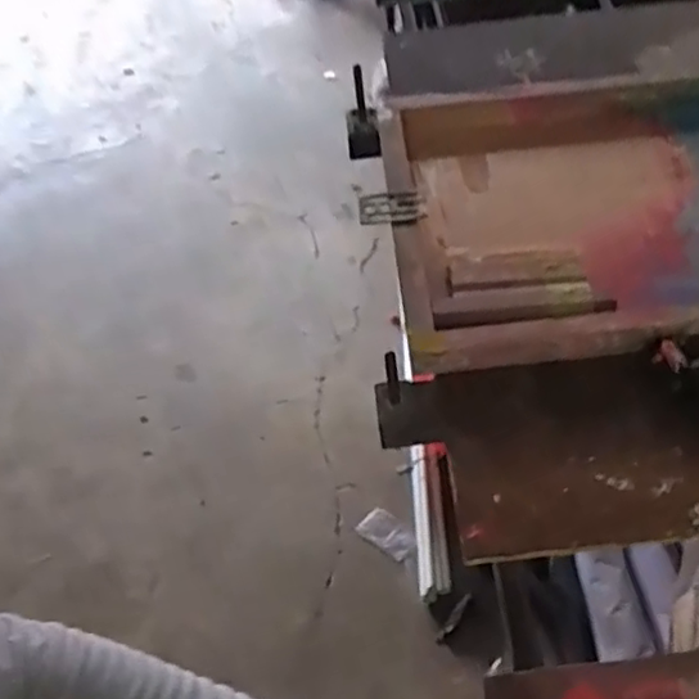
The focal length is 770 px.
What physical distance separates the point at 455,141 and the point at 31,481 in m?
1.330

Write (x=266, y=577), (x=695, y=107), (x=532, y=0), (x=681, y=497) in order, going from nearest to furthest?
1. (x=681, y=497)
2. (x=695, y=107)
3. (x=532, y=0)
4. (x=266, y=577)

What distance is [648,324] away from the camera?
799 millimetres

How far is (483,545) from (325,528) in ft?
3.658

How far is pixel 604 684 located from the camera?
590 mm

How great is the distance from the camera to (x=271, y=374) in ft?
6.754

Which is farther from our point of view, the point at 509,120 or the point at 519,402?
the point at 509,120

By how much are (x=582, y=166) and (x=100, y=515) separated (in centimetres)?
134.3

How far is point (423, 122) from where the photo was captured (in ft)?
3.576

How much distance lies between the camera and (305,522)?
1.775m

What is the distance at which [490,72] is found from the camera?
1.283 m

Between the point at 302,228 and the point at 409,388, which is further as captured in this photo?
the point at 302,228

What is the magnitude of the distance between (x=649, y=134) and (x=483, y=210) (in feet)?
0.987

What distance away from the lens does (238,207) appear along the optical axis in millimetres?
2582

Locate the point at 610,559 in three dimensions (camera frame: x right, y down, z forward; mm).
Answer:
(480, 385, 1337)

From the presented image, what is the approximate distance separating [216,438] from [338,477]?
32.9 centimetres

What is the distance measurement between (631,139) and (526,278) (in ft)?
1.100

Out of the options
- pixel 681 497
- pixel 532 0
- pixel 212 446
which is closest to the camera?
pixel 681 497

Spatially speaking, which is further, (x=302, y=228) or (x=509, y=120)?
(x=302, y=228)

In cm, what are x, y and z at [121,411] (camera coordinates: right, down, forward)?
(-57.7, 16.9, 201.2)

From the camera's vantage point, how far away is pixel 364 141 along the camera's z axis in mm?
1163

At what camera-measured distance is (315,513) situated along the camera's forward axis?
1.780 m

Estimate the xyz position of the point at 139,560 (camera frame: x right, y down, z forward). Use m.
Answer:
(-0.488, 0.495, 1.773)
